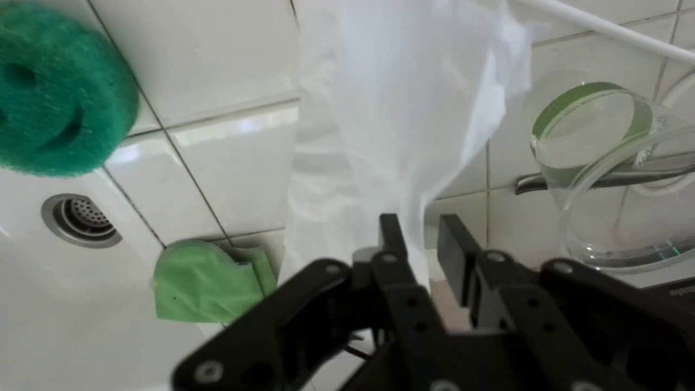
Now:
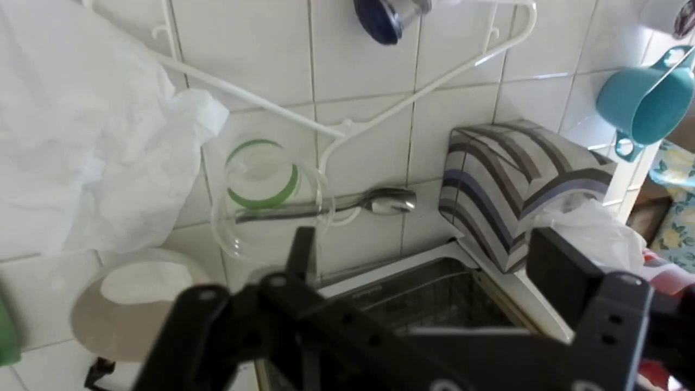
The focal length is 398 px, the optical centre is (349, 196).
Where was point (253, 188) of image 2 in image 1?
[557, 152]
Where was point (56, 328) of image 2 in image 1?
hidden
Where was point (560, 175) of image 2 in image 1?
out of view
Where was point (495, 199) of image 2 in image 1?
out of view
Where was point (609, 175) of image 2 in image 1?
out of view
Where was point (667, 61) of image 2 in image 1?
out of view
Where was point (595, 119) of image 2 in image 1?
out of view
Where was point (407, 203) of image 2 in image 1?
out of view
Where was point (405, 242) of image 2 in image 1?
out of view
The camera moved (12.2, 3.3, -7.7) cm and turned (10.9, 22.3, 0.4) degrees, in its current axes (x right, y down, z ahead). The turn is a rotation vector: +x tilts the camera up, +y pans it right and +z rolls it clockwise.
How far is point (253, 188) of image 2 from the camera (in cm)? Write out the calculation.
In image 1: (557, 152)
Lens distortion: small
With the camera's turn undone = (557, 152) rotated by (-10.9, -22.3, -0.4) degrees = (385, 229)
Disparity in x = 385 − 253 = 132 px
Pixels from centre = 385 − 349 = 36 px
Depth = (focal length × move right − pixels from centre × move ahead) / disparity = (398 × 12.2 − 36 × (-7.7)) / 132 = (4855.6 − (-277.2)) / 132 = 5132.8 / 132 = 38.9 cm
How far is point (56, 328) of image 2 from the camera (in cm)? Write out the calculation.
In image 1: hidden, so can't triangulate
Estimated depth ≈ 40.8 cm
